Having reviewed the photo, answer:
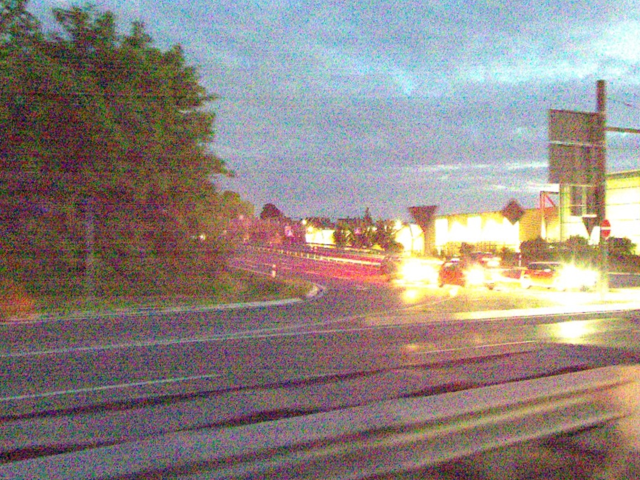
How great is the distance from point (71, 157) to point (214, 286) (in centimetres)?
792

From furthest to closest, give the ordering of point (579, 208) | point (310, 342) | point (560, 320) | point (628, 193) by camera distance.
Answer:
point (628, 193) > point (579, 208) > point (560, 320) > point (310, 342)

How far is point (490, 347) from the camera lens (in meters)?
9.78

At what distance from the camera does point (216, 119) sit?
118 ft

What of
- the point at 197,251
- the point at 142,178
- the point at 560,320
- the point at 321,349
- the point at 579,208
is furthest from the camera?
the point at 197,251

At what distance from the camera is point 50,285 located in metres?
20.2

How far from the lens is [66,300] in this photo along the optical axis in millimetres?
20146

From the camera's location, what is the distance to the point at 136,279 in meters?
23.5

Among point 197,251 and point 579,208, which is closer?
point 579,208

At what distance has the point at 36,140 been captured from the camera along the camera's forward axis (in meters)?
21.3

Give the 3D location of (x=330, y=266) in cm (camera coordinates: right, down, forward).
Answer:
(102, 241, 5616)

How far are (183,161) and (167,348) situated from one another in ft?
49.6

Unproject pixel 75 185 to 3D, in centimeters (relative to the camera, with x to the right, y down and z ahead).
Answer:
(-860, -182, 2125)

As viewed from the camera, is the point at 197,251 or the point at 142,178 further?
the point at 197,251

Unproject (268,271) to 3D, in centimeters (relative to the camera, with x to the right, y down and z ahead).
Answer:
(-443, 261, 5091)

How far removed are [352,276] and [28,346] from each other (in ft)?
114

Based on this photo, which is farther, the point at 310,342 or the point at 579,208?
the point at 579,208

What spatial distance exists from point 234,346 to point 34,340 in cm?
423

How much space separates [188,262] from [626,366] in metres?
20.2

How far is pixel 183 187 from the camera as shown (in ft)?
77.8

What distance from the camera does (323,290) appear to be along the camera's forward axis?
105 feet

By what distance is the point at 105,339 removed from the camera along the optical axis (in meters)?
11.4

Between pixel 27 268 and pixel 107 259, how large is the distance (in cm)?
298
